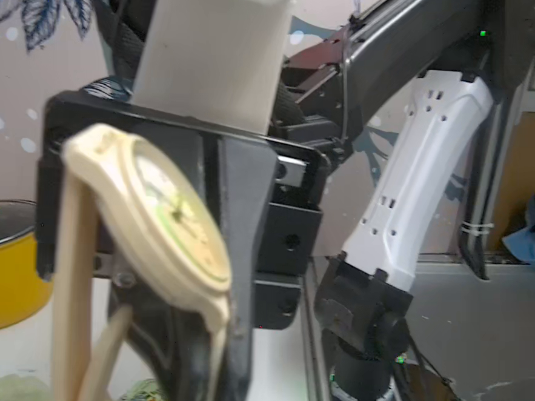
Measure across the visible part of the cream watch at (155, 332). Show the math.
Physical size: about 3.1 cm
Opposite edges: (53, 327), (225, 336)
Apparent size = sqrt((225 - 53)^2 + (336 - 327)^2) = 172 px
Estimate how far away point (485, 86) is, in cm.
37.1
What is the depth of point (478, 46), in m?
0.359
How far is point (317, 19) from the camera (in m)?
0.588
